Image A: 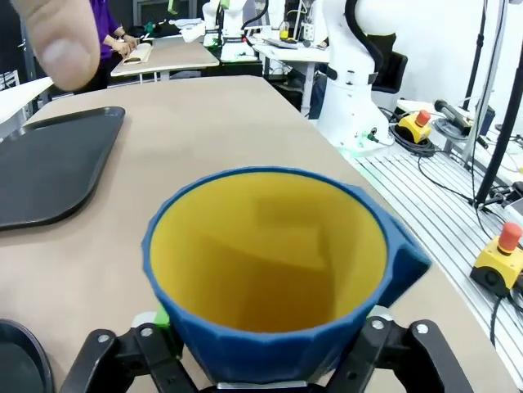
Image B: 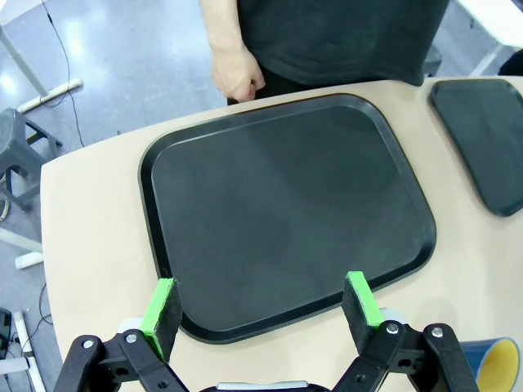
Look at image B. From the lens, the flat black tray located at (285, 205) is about 13.8 inches away.
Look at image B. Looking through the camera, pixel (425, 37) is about 13.9 inches away.
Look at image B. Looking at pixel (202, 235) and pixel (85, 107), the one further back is pixel (85, 107).
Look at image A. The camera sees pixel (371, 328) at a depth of 3.6 inches.
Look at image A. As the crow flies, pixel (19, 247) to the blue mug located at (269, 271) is 10.2 inches.
